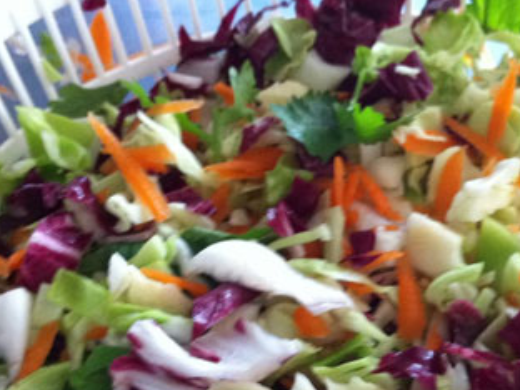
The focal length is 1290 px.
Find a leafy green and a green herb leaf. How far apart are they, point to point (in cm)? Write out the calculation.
Leafy green: at (332, 124), depth ≈ 41.9 cm
Green herb leaf: at (87, 99), depth ≈ 46.1 cm
Offset in the image plane ≈ 8.9 cm
Depth offset = 46.1 − 41.9 = 4.2 cm
Distance = √(offset in the image plane² + depth offset²) = √(8.9² + 4.2²) = 9.8 cm
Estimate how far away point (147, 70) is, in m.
0.495
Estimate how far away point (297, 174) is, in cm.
41.5
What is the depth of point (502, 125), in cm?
41.5
